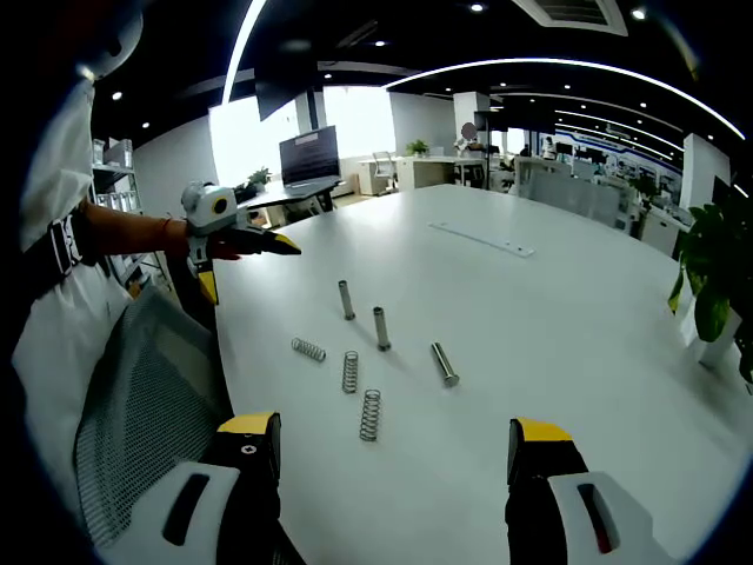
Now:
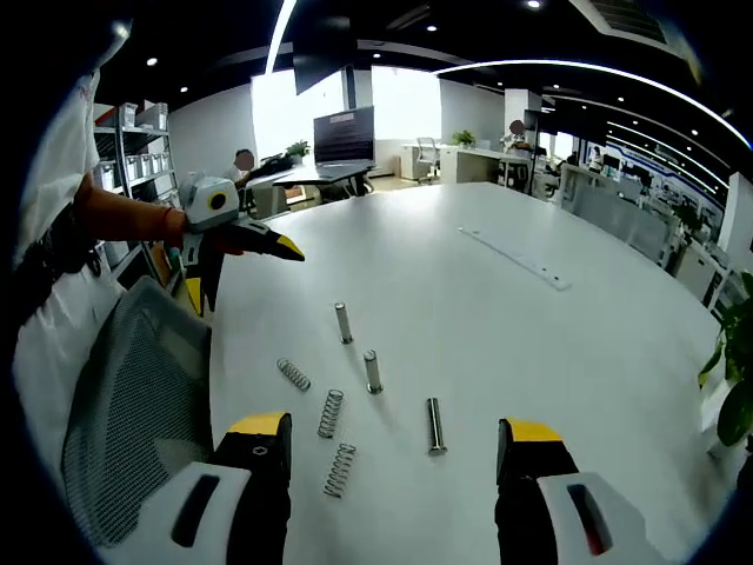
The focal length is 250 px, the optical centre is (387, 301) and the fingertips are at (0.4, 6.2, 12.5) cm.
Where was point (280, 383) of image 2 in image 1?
[295, 360]
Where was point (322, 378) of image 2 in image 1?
[335, 349]
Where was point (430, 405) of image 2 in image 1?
[434, 349]
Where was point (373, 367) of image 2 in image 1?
[381, 325]
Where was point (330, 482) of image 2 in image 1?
[364, 428]
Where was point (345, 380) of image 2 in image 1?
[356, 346]
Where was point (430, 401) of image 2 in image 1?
[434, 346]
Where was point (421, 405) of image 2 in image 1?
[427, 350]
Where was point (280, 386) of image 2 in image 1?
[296, 363]
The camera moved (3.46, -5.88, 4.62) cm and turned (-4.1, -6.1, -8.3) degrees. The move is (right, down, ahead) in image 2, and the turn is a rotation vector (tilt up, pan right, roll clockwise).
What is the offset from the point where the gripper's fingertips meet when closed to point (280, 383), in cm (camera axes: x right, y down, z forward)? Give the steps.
In image 1: (295, 360)
Lens distortion: too large to triangulate
Estimated depth ≈ 26.3 cm
Right of the camera ≈ -12.5 cm
Down from the camera ≈ 9.6 cm
Offset = (right, down, depth) - fingertips = (-12.5, 9.6, 26.3) - (0.4, 6.2, 12.5) = (-12.9, 3.4, 13.8) cm
Between the fingers? no
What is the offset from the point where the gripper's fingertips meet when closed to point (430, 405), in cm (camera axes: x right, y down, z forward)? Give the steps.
In image 1: (434, 349)
Lens distortion: too large to triangulate
Estimated depth ≈ 23.2 cm
Right of the camera ≈ 4.3 cm
Down from the camera ≈ 10.4 cm
Offset = (right, down, depth) - fingertips = (4.3, 10.4, 23.2) - (0.4, 6.2, 12.5) = (3.9, 4.2, 10.7) cm
Between the fingers? no
